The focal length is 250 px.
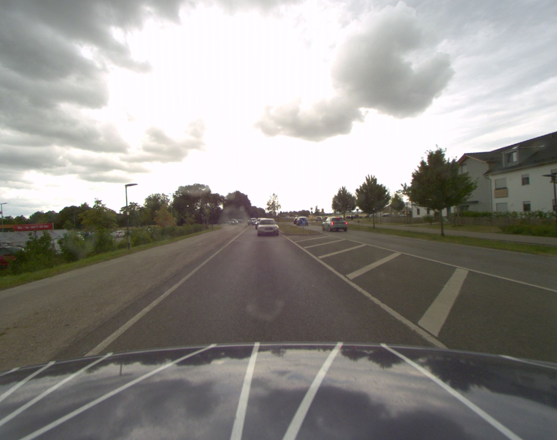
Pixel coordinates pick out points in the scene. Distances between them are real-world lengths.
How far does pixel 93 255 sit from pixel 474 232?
3060 centimetres

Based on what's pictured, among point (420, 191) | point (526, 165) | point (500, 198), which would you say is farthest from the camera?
point (500, 198)

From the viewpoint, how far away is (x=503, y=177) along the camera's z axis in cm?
3125

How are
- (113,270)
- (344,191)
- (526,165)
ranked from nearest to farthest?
(113,270)
(526,165)
(344,191)

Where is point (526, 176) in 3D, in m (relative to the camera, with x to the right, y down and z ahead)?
(26.31, -4.61, 28.78)

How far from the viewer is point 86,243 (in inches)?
542

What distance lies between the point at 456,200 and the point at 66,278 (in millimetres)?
23507

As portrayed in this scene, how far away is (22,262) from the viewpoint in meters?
11.7

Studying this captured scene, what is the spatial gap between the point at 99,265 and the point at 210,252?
4876 mm

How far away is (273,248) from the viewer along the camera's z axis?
12.9 m

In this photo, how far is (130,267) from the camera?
9.45 m

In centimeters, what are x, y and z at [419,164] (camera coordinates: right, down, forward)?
(1105, -441, 2052)

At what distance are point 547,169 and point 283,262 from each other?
106 feet

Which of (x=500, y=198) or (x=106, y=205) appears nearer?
(x=106, y=205)

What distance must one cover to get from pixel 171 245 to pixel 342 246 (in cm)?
1252

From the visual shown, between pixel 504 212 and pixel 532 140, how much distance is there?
9849 mm

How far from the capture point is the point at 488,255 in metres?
10.0

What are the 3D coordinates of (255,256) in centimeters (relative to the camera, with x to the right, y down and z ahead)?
(-100, 152, 1020)

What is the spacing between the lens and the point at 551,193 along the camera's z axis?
26.5 m

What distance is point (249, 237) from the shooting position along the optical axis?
20.4 metres

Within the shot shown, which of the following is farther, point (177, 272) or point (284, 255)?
point (284, 255)

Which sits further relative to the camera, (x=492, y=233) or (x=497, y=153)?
(x=497, y=153)

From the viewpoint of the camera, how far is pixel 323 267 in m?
8.08
